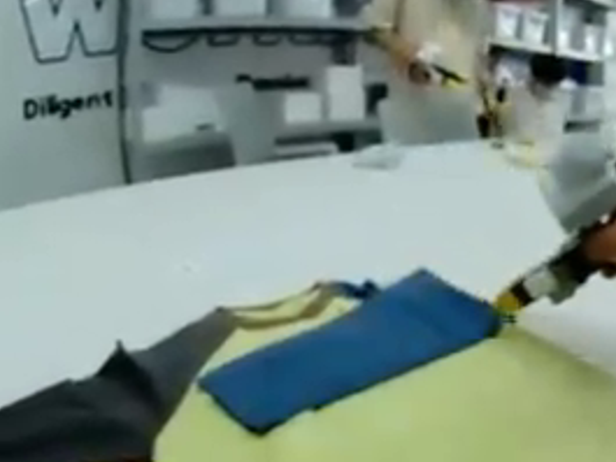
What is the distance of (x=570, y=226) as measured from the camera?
0.367 meters

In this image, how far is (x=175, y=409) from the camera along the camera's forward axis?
0.362m

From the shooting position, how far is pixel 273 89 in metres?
3.002

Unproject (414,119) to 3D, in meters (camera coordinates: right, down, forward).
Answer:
(0.348, -0.375, 1.595)

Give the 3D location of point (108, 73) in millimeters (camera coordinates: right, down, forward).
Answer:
(-1141, -853, 2488)

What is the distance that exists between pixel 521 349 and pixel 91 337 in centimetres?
43.2

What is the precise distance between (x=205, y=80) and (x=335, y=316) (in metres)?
2.566

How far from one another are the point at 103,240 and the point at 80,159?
2032mm

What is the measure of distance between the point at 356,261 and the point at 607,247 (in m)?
0.352

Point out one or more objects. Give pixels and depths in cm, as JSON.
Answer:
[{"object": "white table", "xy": [61, 293], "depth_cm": 58.2}, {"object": "standing person", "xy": [433, 38], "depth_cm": 165.7}]

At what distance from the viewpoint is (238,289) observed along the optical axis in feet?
1.902

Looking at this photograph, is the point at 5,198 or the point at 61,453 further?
the point at 5,198

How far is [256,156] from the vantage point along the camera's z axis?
2.018 metres

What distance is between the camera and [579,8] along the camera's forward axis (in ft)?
12.235

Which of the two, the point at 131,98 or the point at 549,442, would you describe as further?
the point at 131,98

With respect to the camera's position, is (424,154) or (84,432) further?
(424,154)

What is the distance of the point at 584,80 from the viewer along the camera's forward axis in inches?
154.00

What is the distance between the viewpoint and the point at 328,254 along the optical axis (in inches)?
26.64
